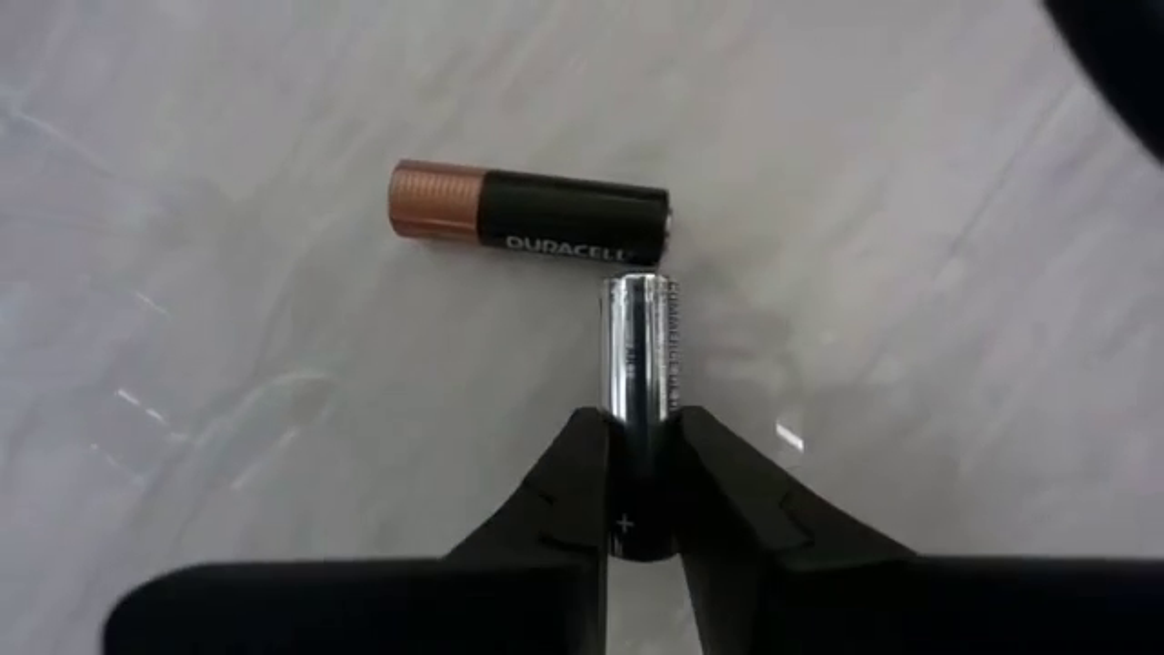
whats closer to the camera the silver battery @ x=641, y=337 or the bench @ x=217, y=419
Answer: The silver battery.
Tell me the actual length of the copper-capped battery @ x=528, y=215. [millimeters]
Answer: 51 mm.
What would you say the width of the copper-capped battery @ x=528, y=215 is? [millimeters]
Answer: 14 mm.
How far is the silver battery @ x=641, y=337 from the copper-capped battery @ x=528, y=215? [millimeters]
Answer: 31 mm.
